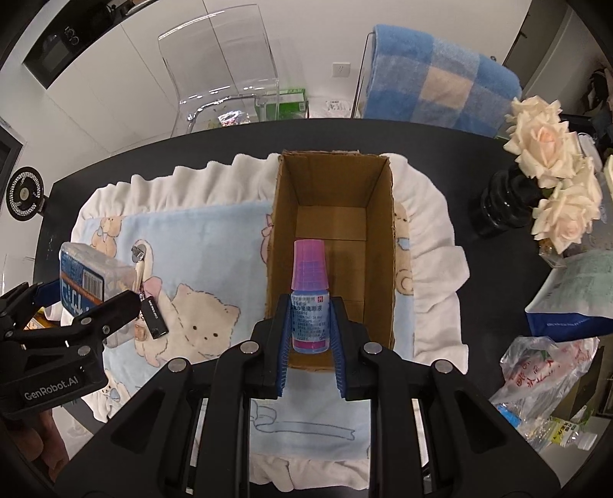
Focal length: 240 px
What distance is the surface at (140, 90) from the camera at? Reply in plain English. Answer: The surface at (140, 90) lies at roughly 0.892 metres from the camera.
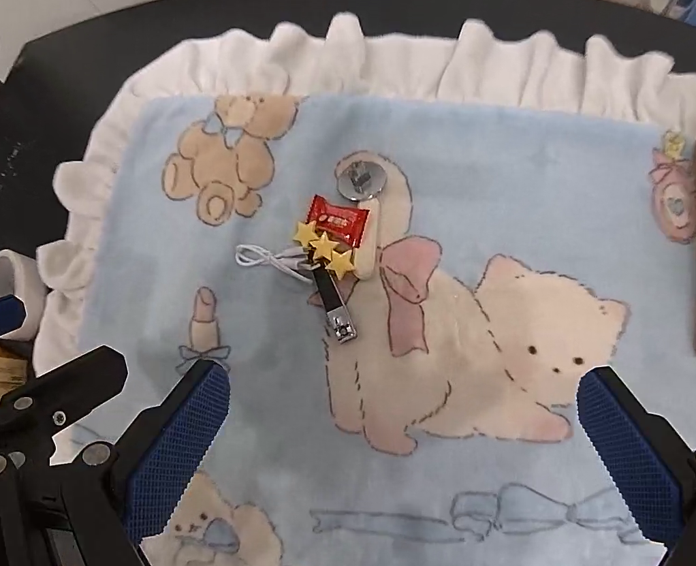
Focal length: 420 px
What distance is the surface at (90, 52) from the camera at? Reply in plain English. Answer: The surface at (90, 52) lies at roughly 0.450 metres from the camera.
